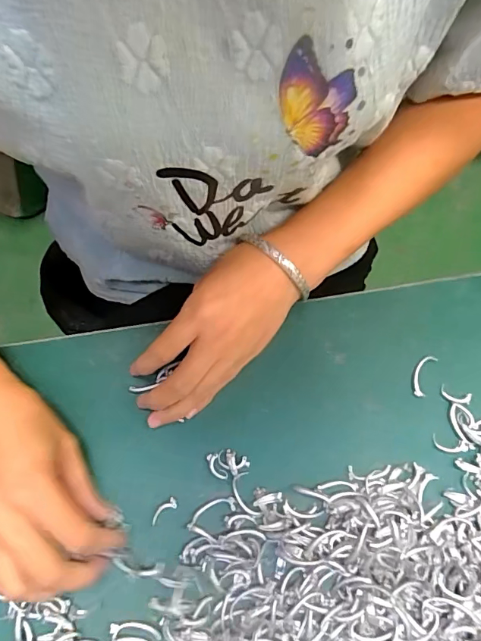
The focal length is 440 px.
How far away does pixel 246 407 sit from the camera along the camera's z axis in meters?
0.304

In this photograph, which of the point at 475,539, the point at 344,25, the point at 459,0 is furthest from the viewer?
the point at 475,539

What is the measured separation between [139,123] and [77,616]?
0.931ft

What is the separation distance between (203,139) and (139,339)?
16.1cm

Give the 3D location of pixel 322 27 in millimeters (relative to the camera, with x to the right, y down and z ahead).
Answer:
(34, -122, 183)

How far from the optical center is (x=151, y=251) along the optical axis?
0.319 meters

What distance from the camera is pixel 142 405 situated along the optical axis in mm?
298

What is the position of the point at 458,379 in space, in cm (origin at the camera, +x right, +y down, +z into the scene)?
(15.5, 4.2, 31.4)

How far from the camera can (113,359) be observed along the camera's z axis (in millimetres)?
317

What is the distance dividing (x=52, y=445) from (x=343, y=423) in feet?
0.616

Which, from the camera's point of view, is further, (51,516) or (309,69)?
(51,516)

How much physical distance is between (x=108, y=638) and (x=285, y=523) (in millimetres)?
126

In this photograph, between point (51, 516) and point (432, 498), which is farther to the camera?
point (432, 498)

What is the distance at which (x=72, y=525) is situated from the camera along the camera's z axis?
0.241 metres

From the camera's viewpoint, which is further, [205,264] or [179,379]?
[205,264]

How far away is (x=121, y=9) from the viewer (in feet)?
0.571

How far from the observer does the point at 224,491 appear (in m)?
0.291

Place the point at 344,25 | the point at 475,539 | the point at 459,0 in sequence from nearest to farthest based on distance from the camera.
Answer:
1. the point at 344,25
2. the point at 459,0
3. the point at 475,539

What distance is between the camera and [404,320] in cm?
32.9

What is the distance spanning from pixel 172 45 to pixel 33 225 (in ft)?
3.515

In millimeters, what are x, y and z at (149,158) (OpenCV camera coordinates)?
(-45, -79, 215)

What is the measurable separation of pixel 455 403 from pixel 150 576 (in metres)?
0.232

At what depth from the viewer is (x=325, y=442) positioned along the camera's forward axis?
11.88 inches
